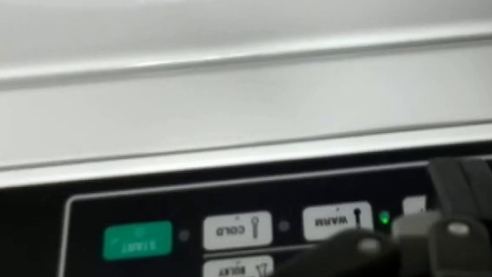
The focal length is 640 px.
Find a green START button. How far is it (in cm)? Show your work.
Location: (134, 239)
Endpoints: (102, 244), (172, 237)
Size in pixels = √((172 − 102)² + (244 − 237)²) = 70 px
Actual size ≈ 2.4 cm
Distance = focal length × actual size / size in pixels = 640 × 2.4 / 70 = 21.9 cm
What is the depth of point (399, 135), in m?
0.231
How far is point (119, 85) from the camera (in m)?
0.251
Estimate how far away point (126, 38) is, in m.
0.264
